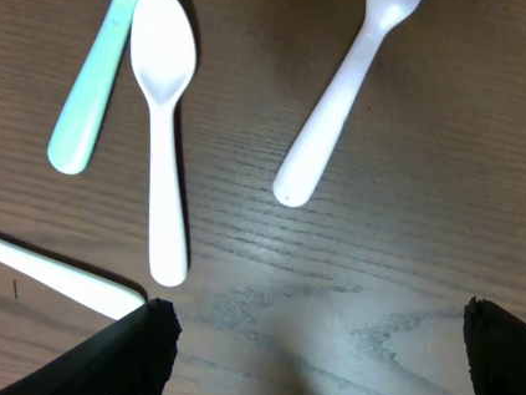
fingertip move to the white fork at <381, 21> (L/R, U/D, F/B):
Right by 1.2 in, then up by 2.1 in, then forward by 5.4 in
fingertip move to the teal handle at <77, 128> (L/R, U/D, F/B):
Left by 5.0 in, then up by 0.1 in, then forward by 5.2 in
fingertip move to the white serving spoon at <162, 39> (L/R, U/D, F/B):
Left by 3.0 in, then up by 1.8 in, then forward by 5.3 in
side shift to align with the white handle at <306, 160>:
Left by 0.2 in
